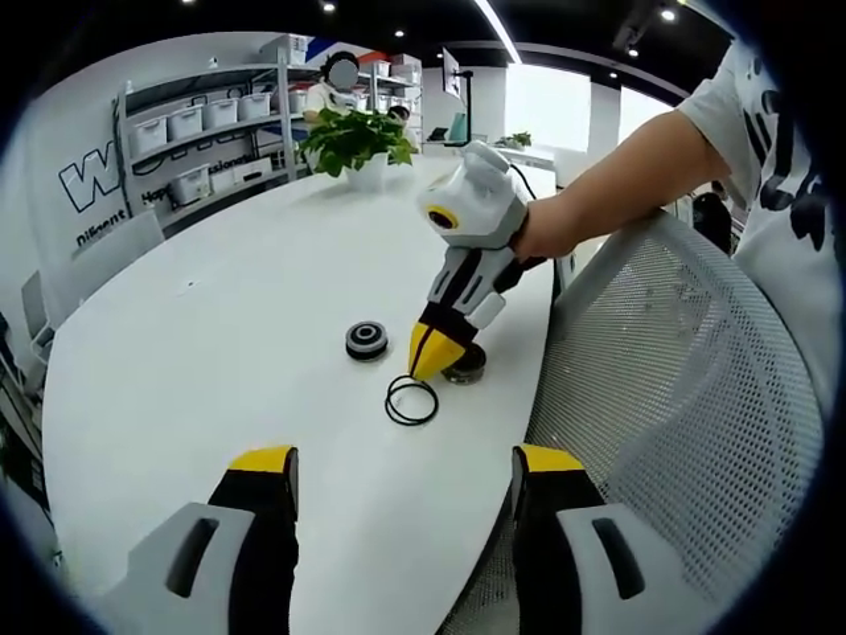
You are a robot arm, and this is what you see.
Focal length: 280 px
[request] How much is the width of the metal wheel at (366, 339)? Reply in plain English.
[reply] 4.2 cm
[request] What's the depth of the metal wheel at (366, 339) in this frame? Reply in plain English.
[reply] The camera is 26.8 cm from the metal wheel at (366, 339).
